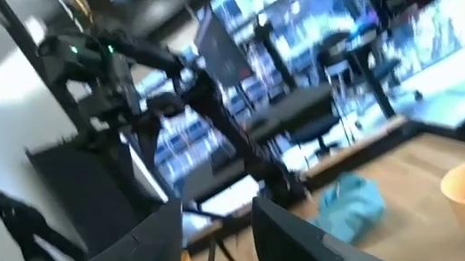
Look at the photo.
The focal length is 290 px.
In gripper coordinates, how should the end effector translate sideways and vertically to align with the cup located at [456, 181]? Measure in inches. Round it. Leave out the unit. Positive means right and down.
[11, 3]
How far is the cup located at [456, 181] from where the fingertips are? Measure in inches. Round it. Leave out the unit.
14
